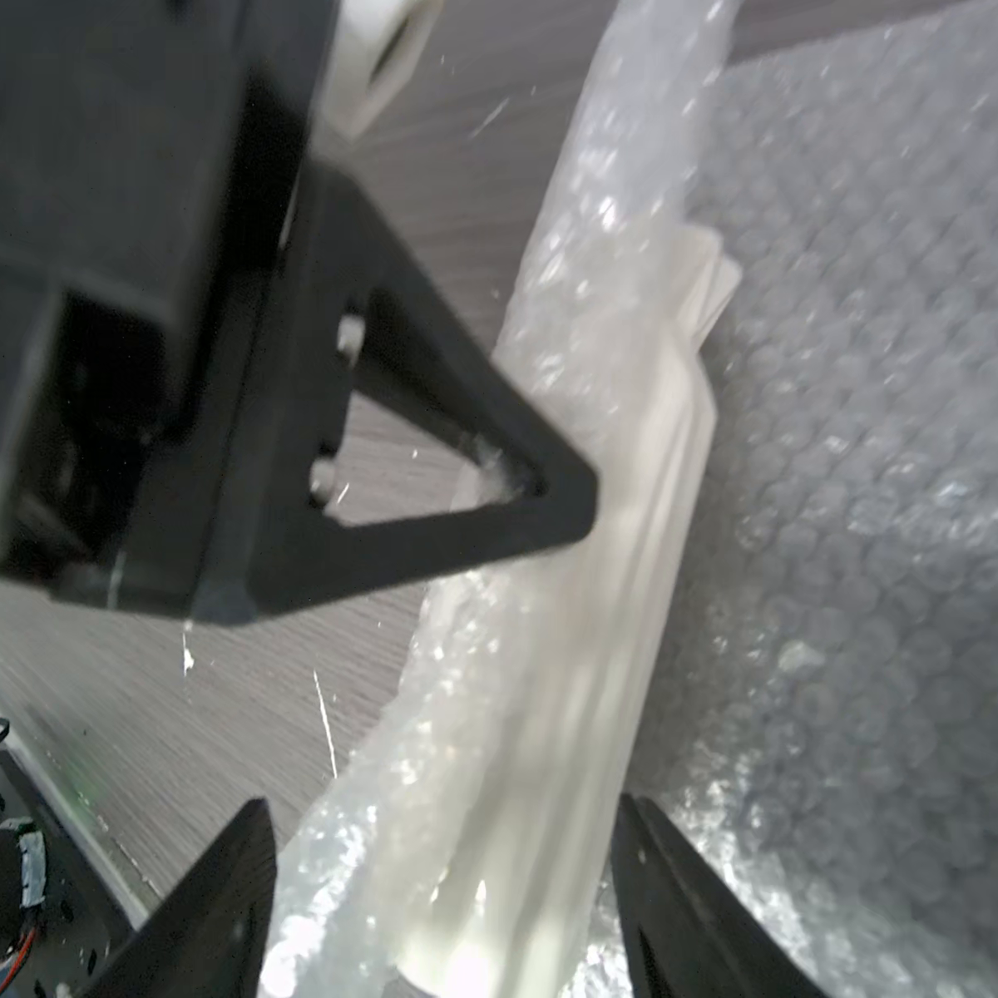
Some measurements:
**How far is it, along the gripper's heading, from the fingertips to the bubble wrap at 959,746 in centimetres?**
2.9 centimeters

**The bubble wrap at 959,746 sideways from the fingers: how far?
A. right by 11.3 centimeters B. left by 11.3 centimeters**
A

